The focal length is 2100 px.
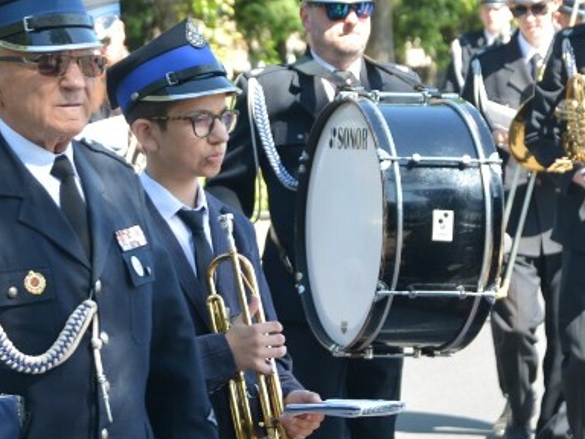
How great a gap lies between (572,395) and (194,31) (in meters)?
4.64

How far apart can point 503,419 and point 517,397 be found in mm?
746

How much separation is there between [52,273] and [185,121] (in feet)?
3.67

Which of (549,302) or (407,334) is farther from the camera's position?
(549,302)

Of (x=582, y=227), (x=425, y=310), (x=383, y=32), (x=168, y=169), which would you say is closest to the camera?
(x=168, y=169)

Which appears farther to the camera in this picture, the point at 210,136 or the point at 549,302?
the point at 549,302

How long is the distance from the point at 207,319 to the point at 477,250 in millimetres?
1379

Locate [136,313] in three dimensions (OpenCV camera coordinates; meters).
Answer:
(-0.32, 0.19, 4.35)

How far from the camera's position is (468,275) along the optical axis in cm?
631

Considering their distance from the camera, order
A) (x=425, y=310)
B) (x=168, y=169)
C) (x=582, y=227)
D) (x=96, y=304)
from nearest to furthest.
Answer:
(x=96, y=304), (x=168, y=169), (x=425, y=310), (x=582, y=227)

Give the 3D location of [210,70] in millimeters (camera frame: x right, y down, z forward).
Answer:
(-206, -375, 5316)

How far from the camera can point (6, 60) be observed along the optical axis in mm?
4289

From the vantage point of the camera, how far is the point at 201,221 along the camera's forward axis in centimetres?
524

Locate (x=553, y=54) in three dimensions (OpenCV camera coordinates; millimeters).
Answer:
(1220, -772, 9920)

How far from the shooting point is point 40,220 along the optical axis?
13.9 feet

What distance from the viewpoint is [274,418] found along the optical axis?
5246 millimetres

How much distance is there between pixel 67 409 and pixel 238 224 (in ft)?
4.39

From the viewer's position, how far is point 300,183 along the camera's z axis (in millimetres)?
6837

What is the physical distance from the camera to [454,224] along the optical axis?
6.30m

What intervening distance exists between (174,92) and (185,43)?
0.15 meters

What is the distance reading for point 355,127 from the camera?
6429 millimetres

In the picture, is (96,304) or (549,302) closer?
(96,304)

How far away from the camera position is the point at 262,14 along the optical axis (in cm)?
3357
